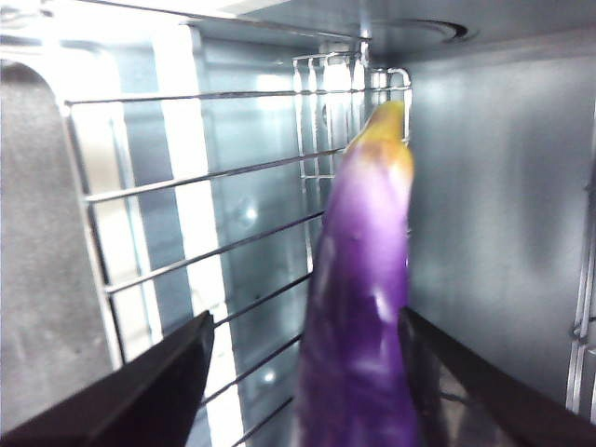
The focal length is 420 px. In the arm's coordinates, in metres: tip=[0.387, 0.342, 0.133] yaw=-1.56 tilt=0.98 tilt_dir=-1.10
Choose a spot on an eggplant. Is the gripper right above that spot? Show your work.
Eggplant: pixel (358, 306)
Where the gripper would land: (146, 293)
Error right in the image ~ 0.012 m
Error up in the image ~ 0.004 m
Image right, in the arm's axes = (cos(yaw), sin(yaw)) = (cos(-1.56), sin(-1.56)) = (0.011, -1.000)
Image up, in the arm's axes = (-sin(yaw), cos(yaw)) = (1.000, 0.011)
Move = error right * image right + error up * image up = 0.012 * (0.011, -1.000) + 0.004 * (1.000, 0.011) = (0.004, -0.012) m
Target = tip + move = (0.387, 0.342) + (0.004, -0.012) = (0.391, 0.330) m
Length of the move = sqrt(0.004**2 + (-0.012)**2) = 0.013 m
Lined up (within 0.02 m)? 0.013 < 0.02, so yes
